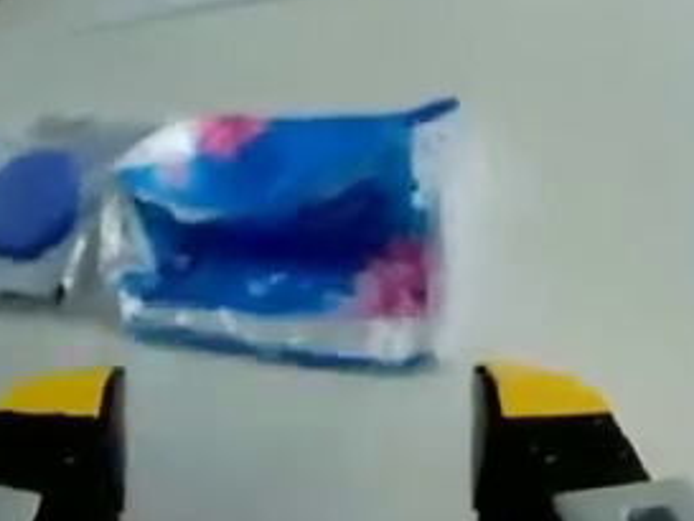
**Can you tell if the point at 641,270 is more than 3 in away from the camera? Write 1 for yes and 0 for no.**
1

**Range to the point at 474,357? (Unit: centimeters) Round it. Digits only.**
16

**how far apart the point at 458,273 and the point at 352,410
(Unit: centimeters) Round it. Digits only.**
6

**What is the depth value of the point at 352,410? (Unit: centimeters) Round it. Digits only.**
17

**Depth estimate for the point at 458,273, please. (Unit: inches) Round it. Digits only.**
7

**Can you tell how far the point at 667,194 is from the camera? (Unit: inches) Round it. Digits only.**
6

